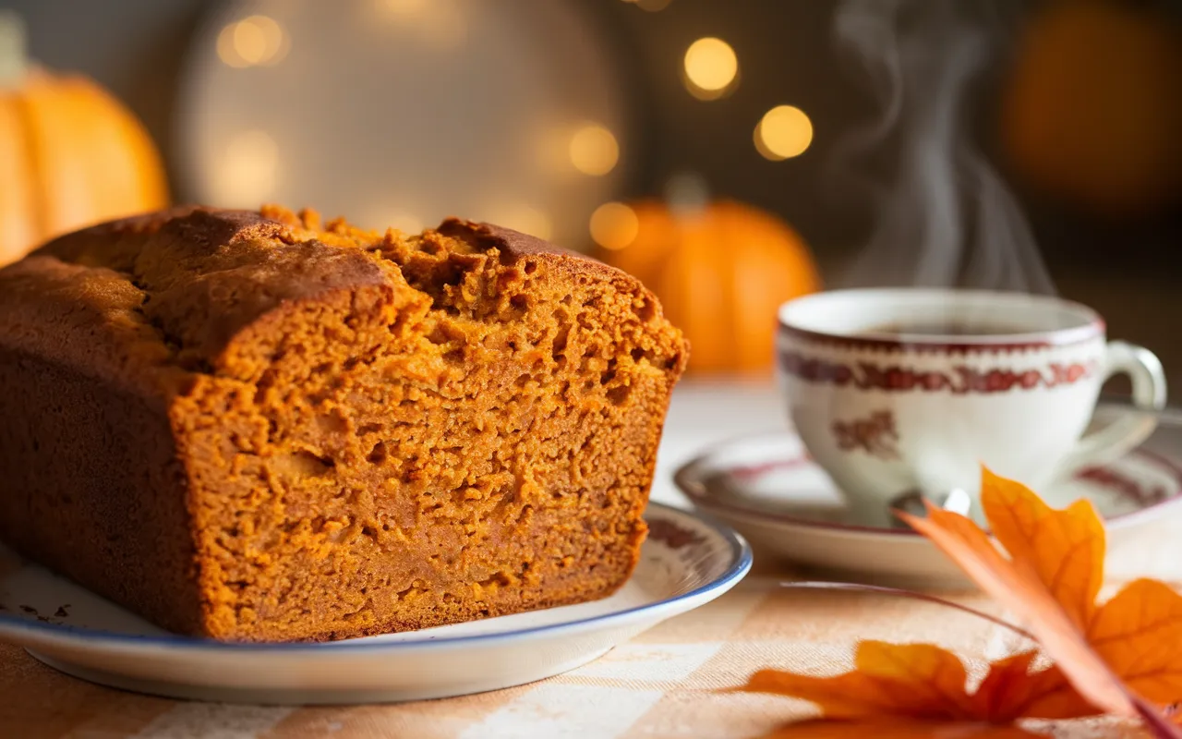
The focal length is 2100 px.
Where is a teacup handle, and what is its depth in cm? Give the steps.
Location: (1131, 421)
Edges: (1062, 474), (1152, 353)
Apparent size = √((1152 − 1062)² + (474 − 353)²) = 151 px
Real size ≈ 4.4 cm
Depth = focal length × real size / apparent size = 2100 × 4.4 / 151 = 61.2 cm
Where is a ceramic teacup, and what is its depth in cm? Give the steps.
Location: (954, 388)
Edges: (780, 384), (1163, 395)
Apparent size = √((1163 − 780)² + (395 − 384)²) = 383 px
Real size ≈ 10.8 cm
Depth = focal length × real size / apparent size = 2100 × 10.8 / 383 = 59.2 cm
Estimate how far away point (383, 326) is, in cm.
49.3
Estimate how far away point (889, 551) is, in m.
0.55
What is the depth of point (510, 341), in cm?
51.4
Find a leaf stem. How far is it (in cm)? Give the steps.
Location: (904, 595)
Edges: (781, 581), (1037, 640)
Apparent size = √((1037 − 781)² + (640 − 581)²) = 263 px
Real size ≈ 7.0 cm
Depth = focal length × real size / apparent size = 2100 × 7.0 / 263 = 55.9 cm
